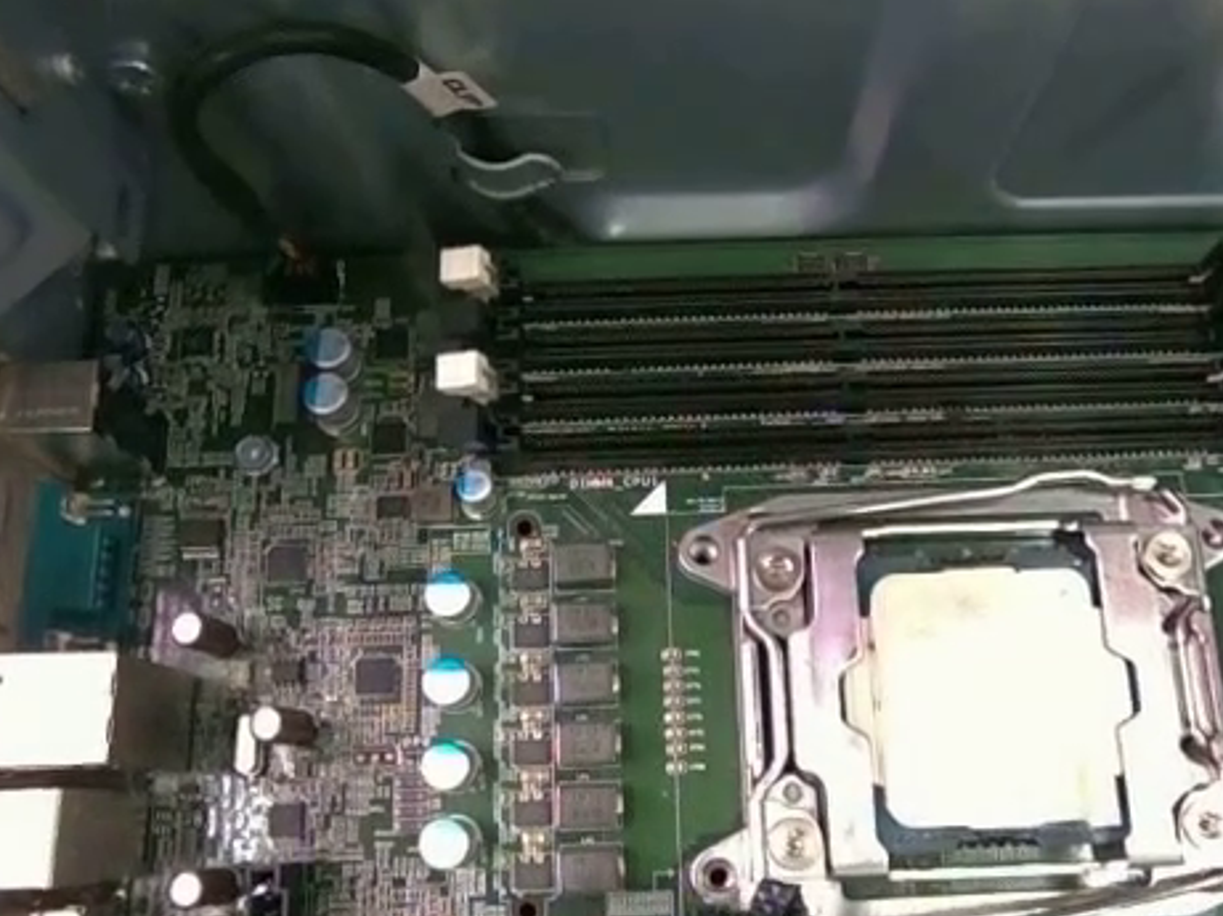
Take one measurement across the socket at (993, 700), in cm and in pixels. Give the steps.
Physical span ≈ 8.4 cm
Endpoints: (740, 720), (1221, 683)
Span in pixels = sqrt((1221 - 740)^2 + (720 - 683)^2) = 482 px
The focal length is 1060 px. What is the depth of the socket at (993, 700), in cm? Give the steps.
Depth = focal length * physical span / span in pixels = 1060 * 8.4 / 482 = 18.5 cm
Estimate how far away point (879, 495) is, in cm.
19.4
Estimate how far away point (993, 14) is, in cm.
15.5
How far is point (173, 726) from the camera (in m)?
0.177
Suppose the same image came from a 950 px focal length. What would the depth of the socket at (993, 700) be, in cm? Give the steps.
Depth = focal length * physical span / span in pixels = 950 * 8.4 / 482 = 16.6 cm
